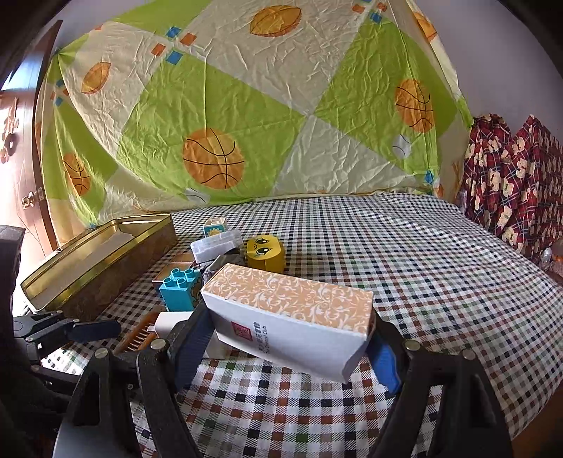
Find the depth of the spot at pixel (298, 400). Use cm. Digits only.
11.0
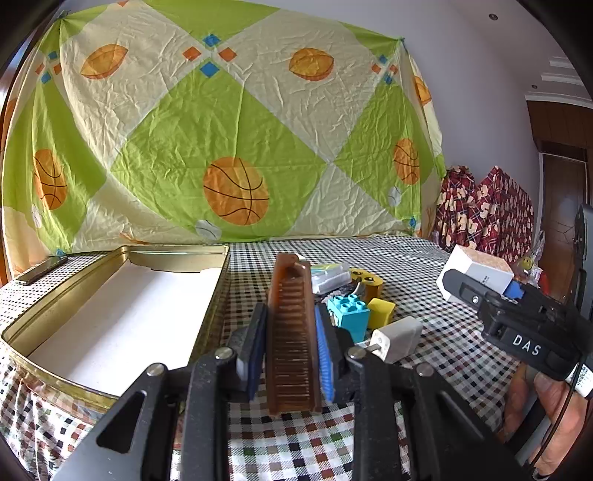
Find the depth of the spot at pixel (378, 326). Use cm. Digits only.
22.2
